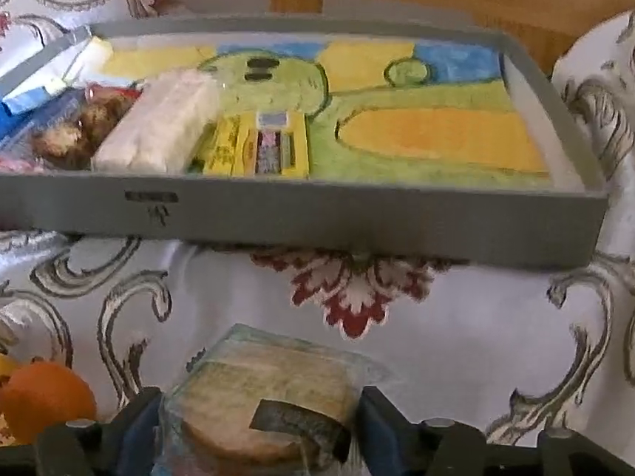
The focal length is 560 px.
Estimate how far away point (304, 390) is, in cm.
13.1
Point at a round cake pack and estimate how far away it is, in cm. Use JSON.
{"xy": [265, 415], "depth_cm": 12.6}
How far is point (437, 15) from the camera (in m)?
0.429
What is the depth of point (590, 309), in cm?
18.2
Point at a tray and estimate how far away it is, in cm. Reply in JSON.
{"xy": [254, 216], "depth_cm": 21.6}
